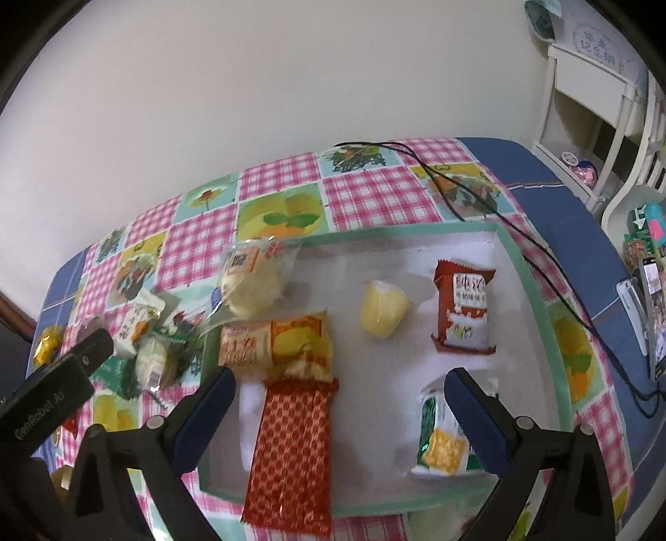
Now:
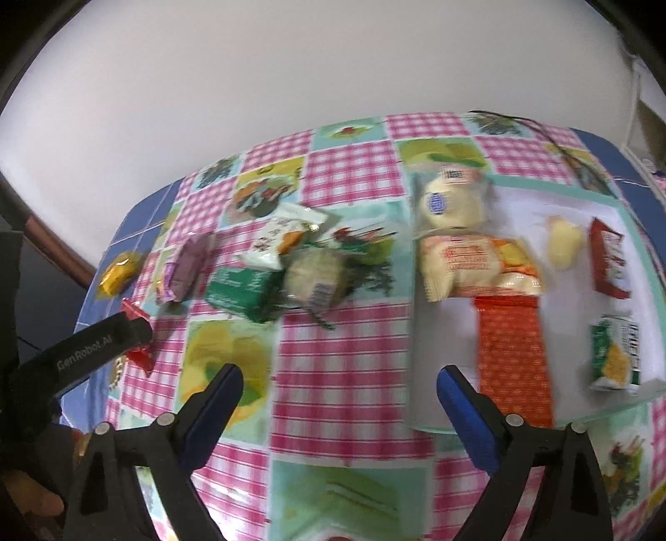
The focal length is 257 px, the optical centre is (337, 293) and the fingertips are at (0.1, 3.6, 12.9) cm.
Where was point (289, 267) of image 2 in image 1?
[138, 355]
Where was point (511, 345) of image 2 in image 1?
[288, 434]
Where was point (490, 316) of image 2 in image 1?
[273, 404]
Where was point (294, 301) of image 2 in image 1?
[141, 384]
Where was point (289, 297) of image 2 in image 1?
[138, 381]
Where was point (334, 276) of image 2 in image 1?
[161, 365]
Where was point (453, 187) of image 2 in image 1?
[232, 279]
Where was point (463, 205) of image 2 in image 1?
[240, 297]
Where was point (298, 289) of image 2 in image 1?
[141, 376]
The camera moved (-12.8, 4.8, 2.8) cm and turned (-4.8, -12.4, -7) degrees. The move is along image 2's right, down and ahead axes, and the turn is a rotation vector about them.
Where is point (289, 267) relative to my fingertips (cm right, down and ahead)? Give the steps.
In image 1: (138, 355)
Lens distortion: too large to triangulate
Depth ≈ 22.6 cm
Right of the camera = (x - centre x) * depth / focal length = (289 - 337) * 22.6 / 257 = -4.2 cm
Down from the camera = (y - centre y) * depth / focal length = (267 - 293) * 22.6 / 257 = -2.3 cm
From the fingertips = (right, down, depth) - fingertips = (-4.2, -2.3, 22.6) - (0.1, 3.6, 12.9) = (-4.3, -5.9, 9.7) cm
Between the fingers? no
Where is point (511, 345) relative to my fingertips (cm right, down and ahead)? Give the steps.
In image 1: (288, 434)
Lens distortion: too large to triangulate
Depth ≈ 14.2 cm
Right of the camera ≈ 11.7 cm
Down from the camera ≈ 3.5 cm
From the fingertips = (right, down, depth) - fingertips = (11.7, 3.5, 14.2) - (0.1, 3.6, 12.9) = (11.6, -0.1, 1.3) cm
Between the fingers? no
